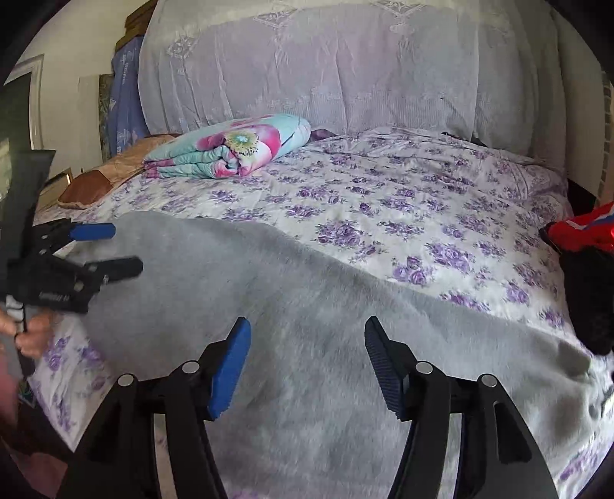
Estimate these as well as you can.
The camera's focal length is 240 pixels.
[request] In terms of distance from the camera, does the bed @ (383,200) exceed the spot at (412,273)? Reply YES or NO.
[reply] YES.
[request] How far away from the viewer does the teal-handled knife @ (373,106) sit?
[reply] Not found.
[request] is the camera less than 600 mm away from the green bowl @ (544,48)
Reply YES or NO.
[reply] No green bowl in this image.
